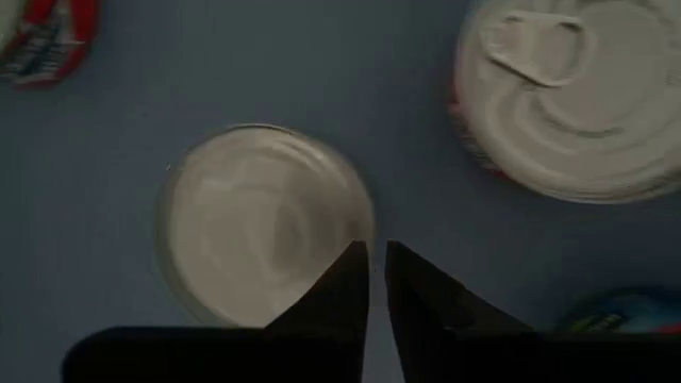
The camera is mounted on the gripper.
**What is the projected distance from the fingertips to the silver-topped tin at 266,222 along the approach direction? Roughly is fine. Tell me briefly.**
Around 22mm forward.

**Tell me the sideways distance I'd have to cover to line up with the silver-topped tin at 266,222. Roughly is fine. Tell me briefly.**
Approximately 39mm to the left.

